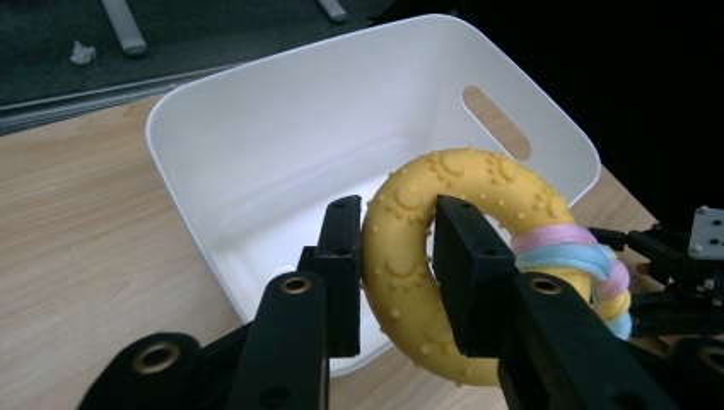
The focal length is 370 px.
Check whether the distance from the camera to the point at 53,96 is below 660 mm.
Nope.
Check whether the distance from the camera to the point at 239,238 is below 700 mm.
Yep.
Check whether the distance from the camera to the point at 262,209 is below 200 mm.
Nope.
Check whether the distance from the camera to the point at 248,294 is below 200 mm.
Nope.
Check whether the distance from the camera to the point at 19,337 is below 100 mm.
Nope.
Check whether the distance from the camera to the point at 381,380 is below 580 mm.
Yep.
